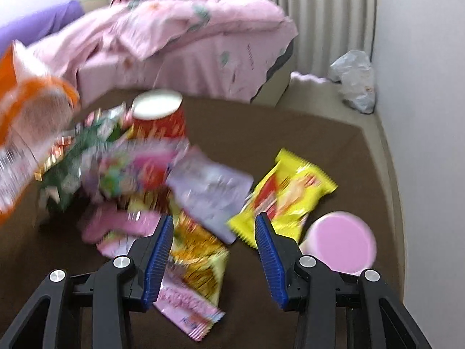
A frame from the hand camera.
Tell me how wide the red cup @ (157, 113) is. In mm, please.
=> 51 millimeters.
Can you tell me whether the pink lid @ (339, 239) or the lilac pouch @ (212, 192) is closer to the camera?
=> The pink lid.
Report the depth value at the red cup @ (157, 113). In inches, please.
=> 7.9 inches.
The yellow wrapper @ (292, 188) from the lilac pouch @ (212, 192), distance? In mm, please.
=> 86 millimeters.
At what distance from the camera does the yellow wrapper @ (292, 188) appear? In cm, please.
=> 22.9 centimeters.
